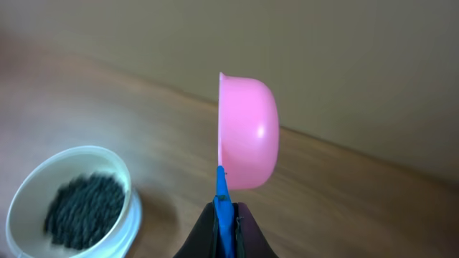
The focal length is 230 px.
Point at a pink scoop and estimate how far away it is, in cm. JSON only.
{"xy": [247, 110], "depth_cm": 12.9}
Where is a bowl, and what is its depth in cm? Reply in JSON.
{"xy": [84, 160], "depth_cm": 39.6}
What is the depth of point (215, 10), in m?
0.373
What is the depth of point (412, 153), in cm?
44.1
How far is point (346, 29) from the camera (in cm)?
31.1
